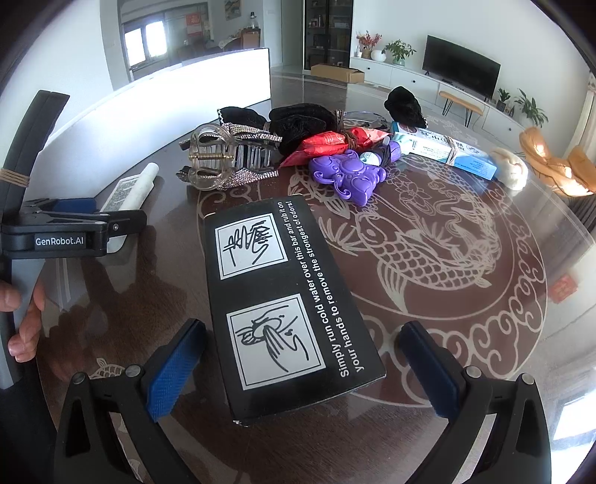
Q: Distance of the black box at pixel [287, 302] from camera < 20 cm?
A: Yes.
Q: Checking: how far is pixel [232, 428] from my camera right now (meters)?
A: Approx. 0.082 m.
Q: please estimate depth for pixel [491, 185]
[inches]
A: Approx. 7.9 in.
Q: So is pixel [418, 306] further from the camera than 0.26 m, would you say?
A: No.
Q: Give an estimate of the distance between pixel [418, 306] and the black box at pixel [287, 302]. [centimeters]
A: Approx. 8.1 cm.
